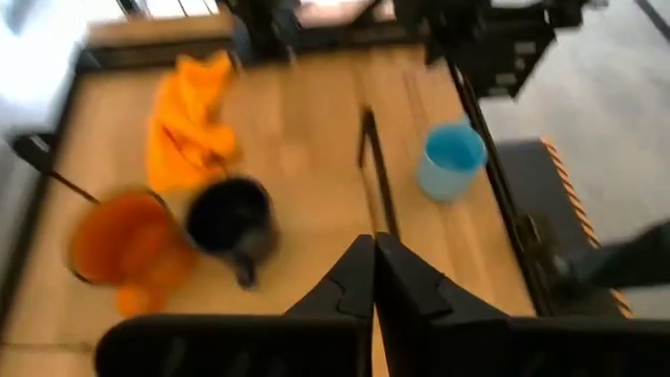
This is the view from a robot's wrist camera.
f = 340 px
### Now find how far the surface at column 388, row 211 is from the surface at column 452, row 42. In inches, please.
about 9.7 in

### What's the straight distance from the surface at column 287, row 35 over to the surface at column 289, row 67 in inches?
about 2.3 in

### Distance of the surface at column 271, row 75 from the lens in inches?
about 25.5 in

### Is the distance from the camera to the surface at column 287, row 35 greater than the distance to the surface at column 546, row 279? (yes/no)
yes

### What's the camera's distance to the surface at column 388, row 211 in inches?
about 20.4 in

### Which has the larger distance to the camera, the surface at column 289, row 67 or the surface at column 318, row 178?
the surface at column 289, row 67

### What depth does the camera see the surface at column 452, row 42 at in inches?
about 15.1 in

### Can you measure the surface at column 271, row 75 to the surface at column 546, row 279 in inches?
about 22.3 in

